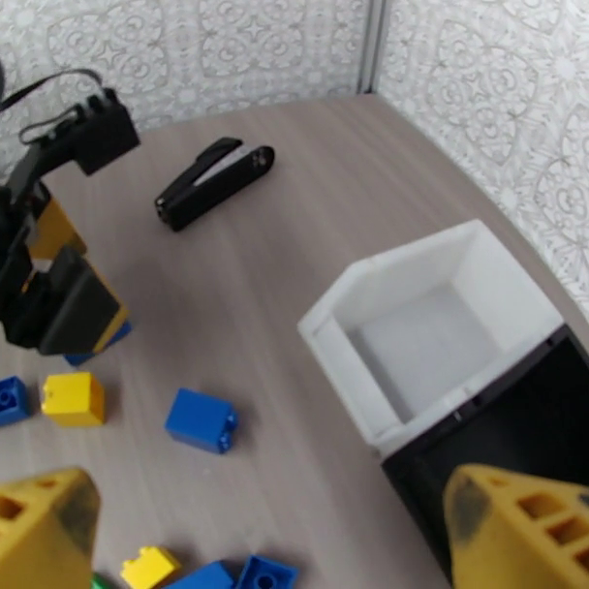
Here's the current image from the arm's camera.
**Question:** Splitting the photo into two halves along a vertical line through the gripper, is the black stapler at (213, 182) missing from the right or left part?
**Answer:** Right

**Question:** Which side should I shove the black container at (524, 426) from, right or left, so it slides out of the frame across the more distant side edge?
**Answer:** Right

